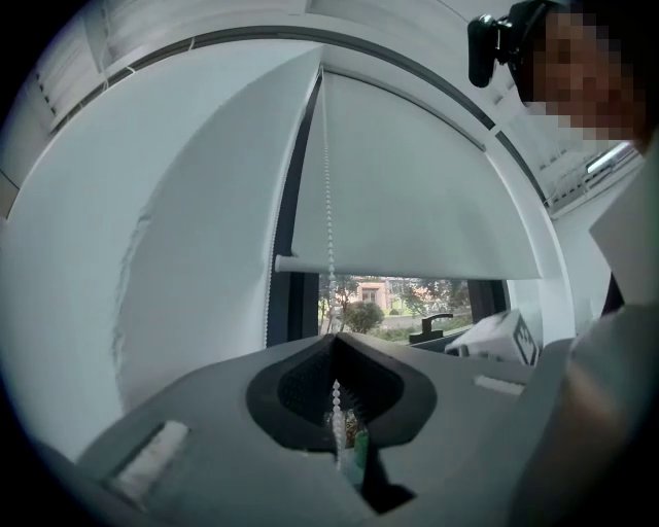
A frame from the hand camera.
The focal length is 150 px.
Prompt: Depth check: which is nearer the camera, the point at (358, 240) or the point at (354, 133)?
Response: The point at (358, 240)

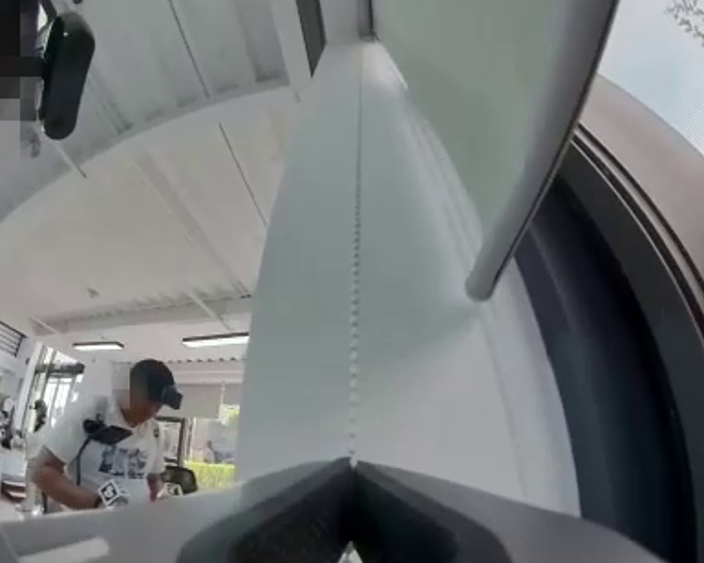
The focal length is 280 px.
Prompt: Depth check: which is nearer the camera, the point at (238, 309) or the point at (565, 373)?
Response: The point at (565, 373)

